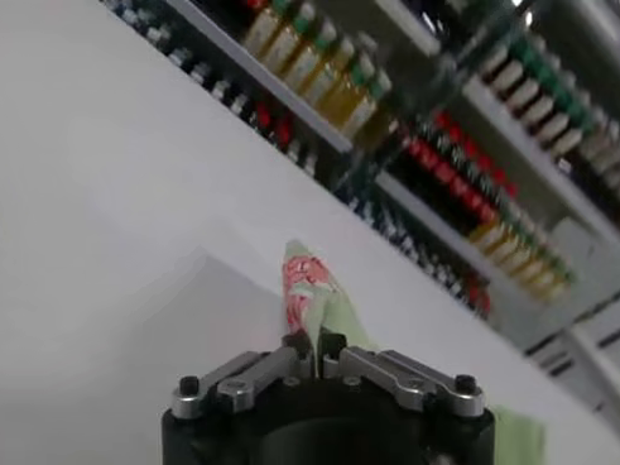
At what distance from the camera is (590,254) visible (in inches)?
63.50

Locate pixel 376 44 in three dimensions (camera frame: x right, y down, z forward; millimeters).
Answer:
(223, -631, 1408)

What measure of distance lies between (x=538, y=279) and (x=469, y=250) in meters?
0.322

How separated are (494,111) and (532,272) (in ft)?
2.047

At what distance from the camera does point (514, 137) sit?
1.253m

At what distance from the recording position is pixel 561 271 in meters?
1.517

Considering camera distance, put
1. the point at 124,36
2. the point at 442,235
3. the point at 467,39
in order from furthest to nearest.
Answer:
the point at 442,235
the point at 467,39
the point at 124,36

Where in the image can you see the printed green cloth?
(313, 284)

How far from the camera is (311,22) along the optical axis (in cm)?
113.1

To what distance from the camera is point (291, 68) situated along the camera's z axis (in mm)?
1172

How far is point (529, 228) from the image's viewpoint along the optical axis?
143.2 centimetres

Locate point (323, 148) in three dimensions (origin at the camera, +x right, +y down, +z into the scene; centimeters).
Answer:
(4.3, -27.8, 138.3)

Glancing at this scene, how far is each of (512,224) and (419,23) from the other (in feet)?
2.372

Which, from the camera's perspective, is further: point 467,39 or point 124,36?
point 467,39

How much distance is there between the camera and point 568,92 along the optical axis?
125.1 centimetres

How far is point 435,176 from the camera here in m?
1.342

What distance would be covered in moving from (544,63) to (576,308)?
0.862 metres

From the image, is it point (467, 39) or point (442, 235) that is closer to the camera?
point (467, 39)
